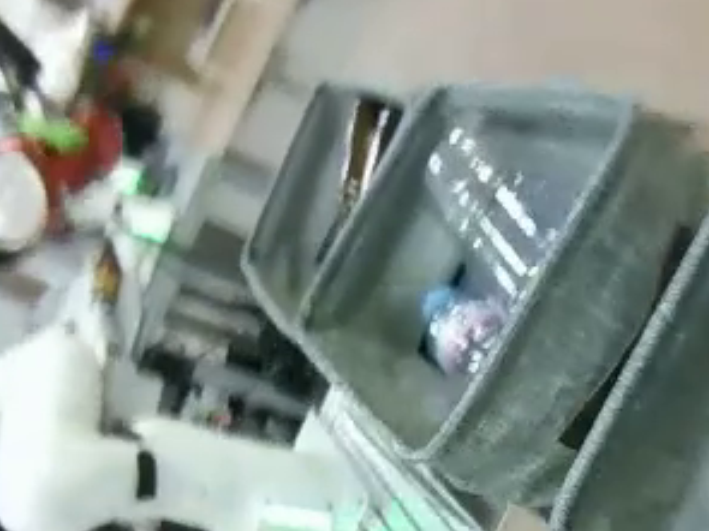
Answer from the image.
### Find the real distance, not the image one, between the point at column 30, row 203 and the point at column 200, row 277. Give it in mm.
About 1913 millimetres.

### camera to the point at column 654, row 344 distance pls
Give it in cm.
Roughly 34.9 centimetres.

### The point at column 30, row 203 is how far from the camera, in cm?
The depth is 49.7 centimetres.

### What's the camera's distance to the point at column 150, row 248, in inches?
96.4 inches from the camera.

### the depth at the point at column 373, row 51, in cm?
It's 106.2 centimetres away.

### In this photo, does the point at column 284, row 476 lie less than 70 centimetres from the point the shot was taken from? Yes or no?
No

